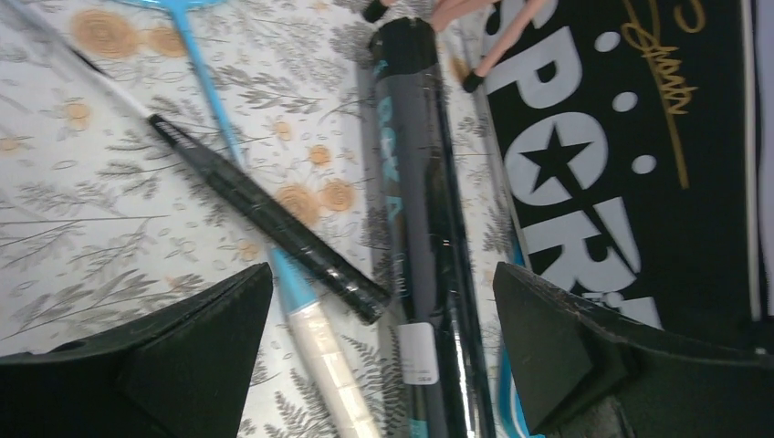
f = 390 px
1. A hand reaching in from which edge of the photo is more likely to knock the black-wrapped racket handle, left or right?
Left
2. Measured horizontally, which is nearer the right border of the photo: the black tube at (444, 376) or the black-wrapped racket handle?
The black tube
